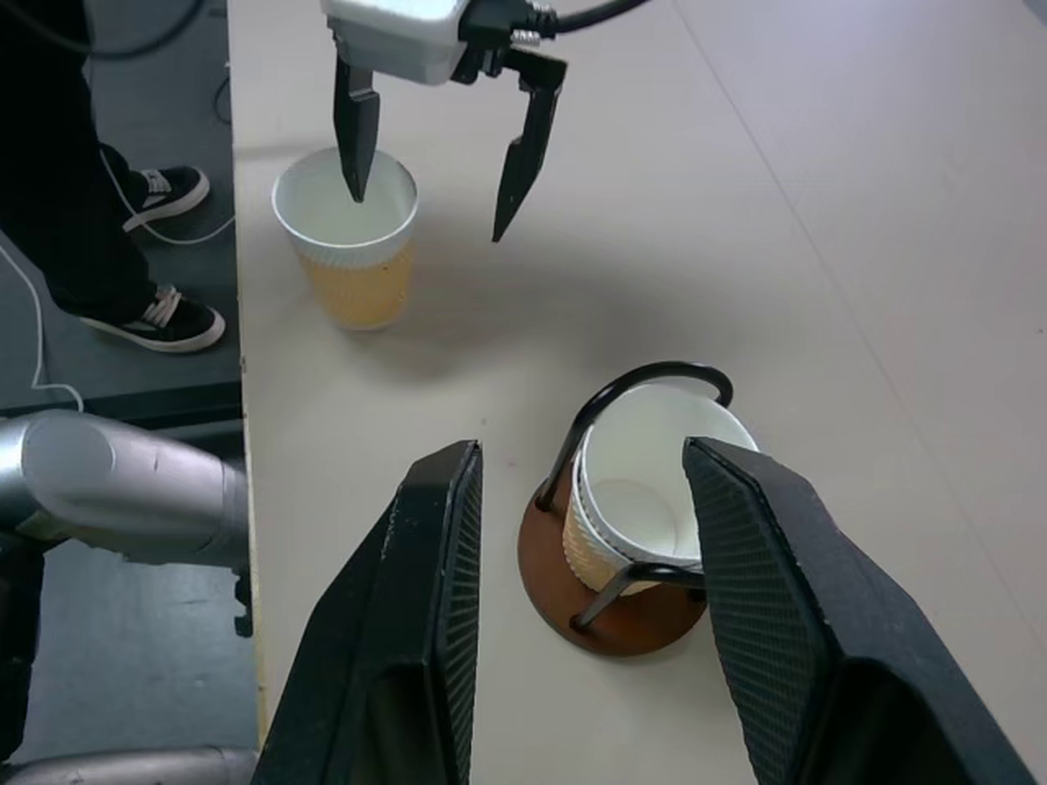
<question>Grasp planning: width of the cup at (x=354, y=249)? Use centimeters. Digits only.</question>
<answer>6.5</answer>
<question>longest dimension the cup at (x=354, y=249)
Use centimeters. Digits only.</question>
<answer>10.0</answer>
